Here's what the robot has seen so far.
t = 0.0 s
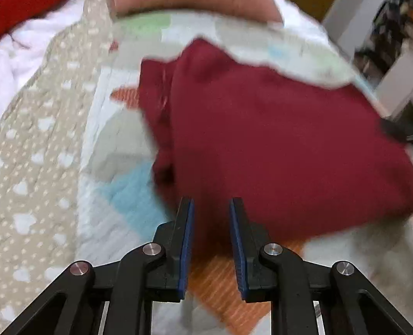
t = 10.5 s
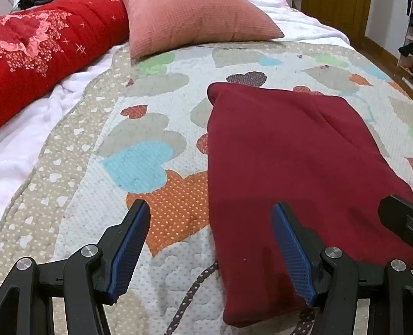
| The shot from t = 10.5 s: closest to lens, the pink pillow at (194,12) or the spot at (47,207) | the spot at (47,207) |
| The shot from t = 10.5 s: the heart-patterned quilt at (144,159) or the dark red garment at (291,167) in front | the dark red garment |
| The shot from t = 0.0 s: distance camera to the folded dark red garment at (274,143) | 206 mm |
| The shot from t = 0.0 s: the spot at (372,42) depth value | 1594 mm |
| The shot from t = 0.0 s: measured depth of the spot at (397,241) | 231 mm |
